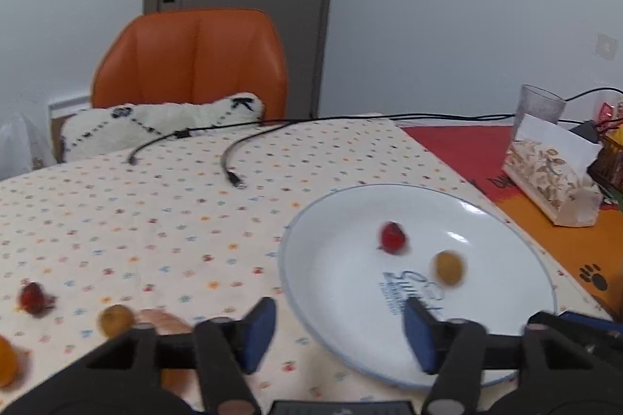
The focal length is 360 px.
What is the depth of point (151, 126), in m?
0.667
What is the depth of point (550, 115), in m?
0.458
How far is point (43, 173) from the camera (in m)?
0.355
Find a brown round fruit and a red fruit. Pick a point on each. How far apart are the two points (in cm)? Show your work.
Brown round fruit: at (447, 264), depth ≈ 27.5 cm
Red fruit: at (392, 234), depth ≈ 29.8 cm
Offset in the image plane ≈ 4.8 cm
Depth offset = 29.8 - 27.5 = 2.3 cm
Distance = √(offset in the image plane² + depth offset²) = √(4.8² + 2.3²) = 5.3 cm
